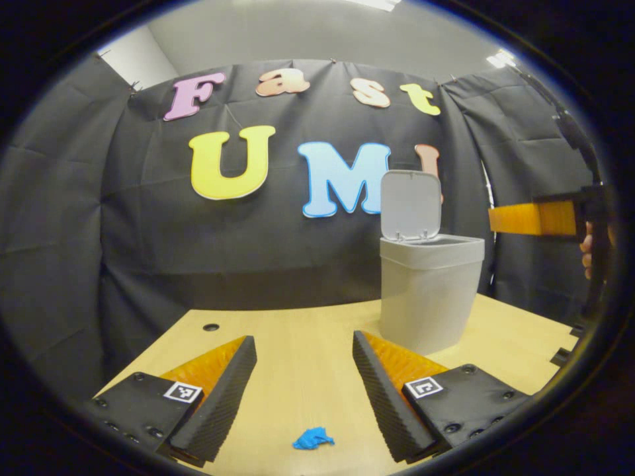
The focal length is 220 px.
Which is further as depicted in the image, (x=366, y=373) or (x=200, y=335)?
(x=200, y=335)

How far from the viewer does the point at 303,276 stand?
0.804 meters

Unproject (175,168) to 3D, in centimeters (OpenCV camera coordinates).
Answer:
(-56.1, -32.9, 67.0)

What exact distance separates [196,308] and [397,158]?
1.139 meters

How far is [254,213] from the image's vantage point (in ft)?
2.442

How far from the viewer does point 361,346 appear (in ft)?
0.385

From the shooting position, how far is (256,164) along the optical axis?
0.730 metres

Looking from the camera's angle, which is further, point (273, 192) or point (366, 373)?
point (273, 192)

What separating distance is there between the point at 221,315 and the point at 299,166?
2.316 feet

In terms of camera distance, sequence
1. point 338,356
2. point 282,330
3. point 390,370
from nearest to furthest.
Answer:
point 390,370 < point 338,356 < point 282,330

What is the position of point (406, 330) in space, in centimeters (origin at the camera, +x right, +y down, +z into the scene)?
(21.1, 24.0, 41.7)

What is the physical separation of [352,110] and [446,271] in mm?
822

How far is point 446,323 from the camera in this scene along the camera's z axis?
16.05 inches

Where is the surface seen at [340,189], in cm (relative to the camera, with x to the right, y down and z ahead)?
(8.8, -20.8, 77.9)

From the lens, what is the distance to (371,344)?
0.388 ft

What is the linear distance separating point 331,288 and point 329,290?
1.2 cm

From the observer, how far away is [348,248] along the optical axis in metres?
0.821

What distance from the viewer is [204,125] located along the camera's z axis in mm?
682

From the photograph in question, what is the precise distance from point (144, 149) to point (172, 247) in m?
0.544

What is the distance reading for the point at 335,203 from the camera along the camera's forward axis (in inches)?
30.95

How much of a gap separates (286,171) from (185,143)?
461 millimetres

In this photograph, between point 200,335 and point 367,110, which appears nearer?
point 200,335

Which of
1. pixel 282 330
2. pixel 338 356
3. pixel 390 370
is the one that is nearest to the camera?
pixel 390 370
